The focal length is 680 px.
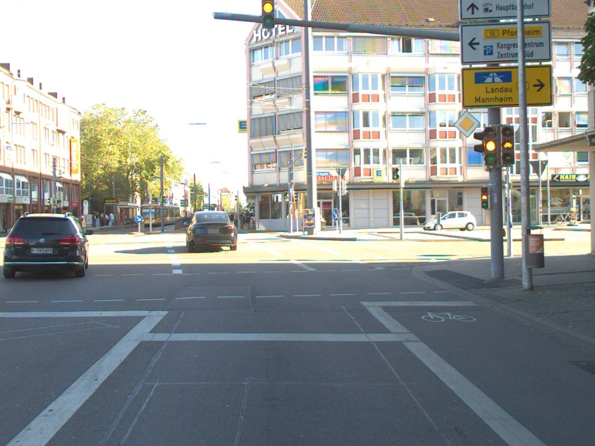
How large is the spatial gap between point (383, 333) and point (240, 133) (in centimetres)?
6498

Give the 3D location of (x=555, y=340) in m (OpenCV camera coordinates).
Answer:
(3.01, 1.30, 7.99)

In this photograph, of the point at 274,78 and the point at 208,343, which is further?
the point at 274,78

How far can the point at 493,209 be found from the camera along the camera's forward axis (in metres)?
60.1

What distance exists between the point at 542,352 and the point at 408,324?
2.07 m

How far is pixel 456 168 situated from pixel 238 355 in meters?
54.5

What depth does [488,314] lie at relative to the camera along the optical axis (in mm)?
10124

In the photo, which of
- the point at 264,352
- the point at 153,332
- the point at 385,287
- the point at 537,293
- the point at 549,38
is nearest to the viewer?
the point at 264,352

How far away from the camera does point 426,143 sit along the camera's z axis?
59257 mm

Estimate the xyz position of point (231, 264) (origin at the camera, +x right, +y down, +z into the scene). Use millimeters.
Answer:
(-1899, 1129, 19744)

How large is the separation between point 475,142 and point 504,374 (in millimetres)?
55875

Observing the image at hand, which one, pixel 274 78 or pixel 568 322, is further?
pixel 274 78

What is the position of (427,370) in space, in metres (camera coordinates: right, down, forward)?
(1.21, 1.31, 6.41)

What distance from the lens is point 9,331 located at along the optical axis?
27.6 ft

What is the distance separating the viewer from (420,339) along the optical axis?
26.6ft

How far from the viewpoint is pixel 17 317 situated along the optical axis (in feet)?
30.8

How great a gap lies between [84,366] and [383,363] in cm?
288

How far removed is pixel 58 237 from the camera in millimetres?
14953

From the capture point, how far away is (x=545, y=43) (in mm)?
14729

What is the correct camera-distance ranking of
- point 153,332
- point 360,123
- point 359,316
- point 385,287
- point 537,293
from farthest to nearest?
1. point 360,123
2. point 385,287
3. point 537,293
4. point 359,316
5. point 153,332

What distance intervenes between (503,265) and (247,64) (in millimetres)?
47676

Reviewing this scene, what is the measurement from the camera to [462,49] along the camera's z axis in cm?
1494

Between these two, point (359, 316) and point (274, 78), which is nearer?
point (359, 316)
